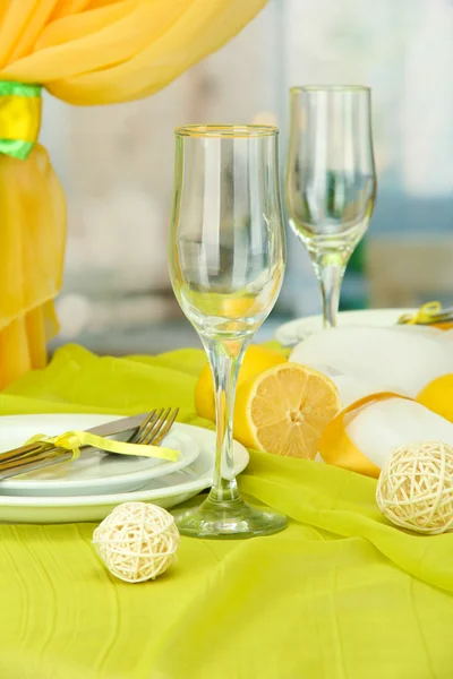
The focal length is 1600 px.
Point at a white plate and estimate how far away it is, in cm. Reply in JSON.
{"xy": [344, 320], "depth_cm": 116.7}
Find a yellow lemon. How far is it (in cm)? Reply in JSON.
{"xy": [285, 410], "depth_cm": 86.6}
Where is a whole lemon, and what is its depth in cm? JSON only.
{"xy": [246, 371], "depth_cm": 93.8}
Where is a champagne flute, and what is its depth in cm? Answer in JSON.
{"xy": [227, 284], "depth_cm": 71.2}
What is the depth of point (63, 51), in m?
1.294
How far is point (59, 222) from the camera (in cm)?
136.6
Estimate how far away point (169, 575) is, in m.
0.702
